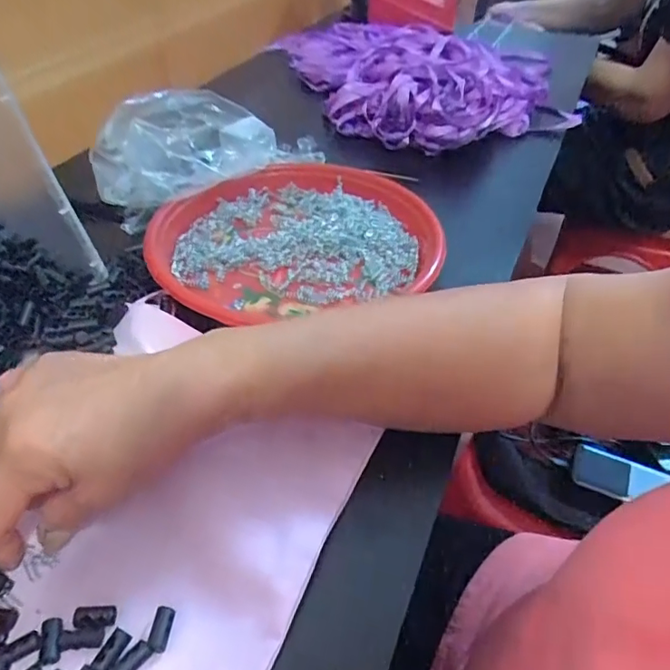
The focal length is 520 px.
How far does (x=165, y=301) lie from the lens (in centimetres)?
39.0

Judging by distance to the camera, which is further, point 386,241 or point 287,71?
point 287,71

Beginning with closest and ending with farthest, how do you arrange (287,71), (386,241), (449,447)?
(449,447)
(386,241)
(287,71)

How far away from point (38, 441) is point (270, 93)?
2.414ft

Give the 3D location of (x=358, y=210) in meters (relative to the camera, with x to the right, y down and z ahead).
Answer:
(0.021, -0.112, 0.479)

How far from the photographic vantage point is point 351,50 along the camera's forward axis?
758 millimetres

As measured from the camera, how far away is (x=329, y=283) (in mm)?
417

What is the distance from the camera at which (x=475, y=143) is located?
2.032 feet

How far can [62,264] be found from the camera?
1.299 ft

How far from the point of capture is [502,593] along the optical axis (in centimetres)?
42.0

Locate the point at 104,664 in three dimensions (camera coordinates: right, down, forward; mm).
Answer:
(-104, 148, 229)

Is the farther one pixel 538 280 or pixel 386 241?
pixel 386 241

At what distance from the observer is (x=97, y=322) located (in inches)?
15.06

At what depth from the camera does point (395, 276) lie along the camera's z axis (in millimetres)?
426

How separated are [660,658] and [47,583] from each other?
0.887ft

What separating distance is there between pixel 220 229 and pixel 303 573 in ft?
1.011

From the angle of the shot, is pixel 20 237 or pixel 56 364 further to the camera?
pixel 20 237

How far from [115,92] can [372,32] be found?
0.382 m

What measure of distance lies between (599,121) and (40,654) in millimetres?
963

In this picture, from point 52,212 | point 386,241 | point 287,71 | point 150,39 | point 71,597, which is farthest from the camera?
point 287,71

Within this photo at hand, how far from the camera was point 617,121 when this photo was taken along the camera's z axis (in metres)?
0.875

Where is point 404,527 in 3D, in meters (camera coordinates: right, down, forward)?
(0.038, 0.104, 0.282)

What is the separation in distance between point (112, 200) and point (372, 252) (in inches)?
9.28
